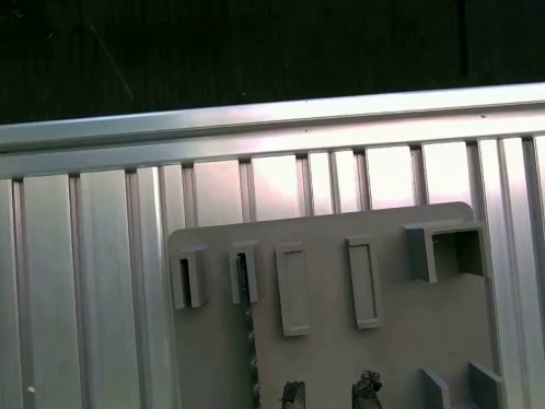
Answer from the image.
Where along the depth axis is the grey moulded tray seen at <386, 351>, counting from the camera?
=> 28.2 cm
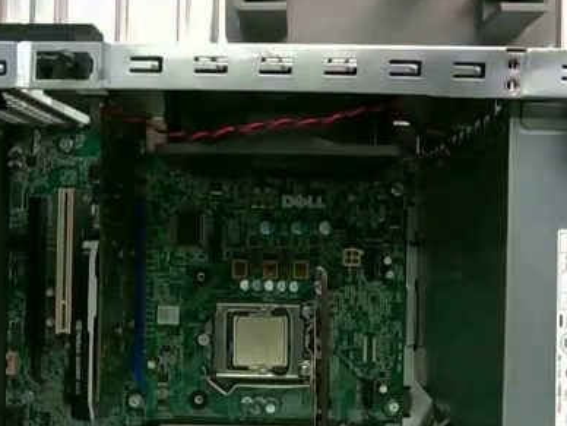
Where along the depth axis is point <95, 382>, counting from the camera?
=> 27.8 cm
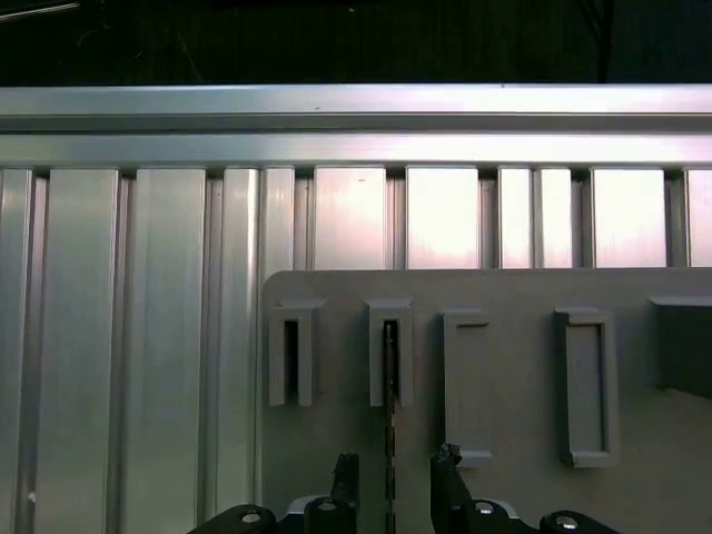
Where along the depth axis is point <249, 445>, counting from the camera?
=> 18.5 cm
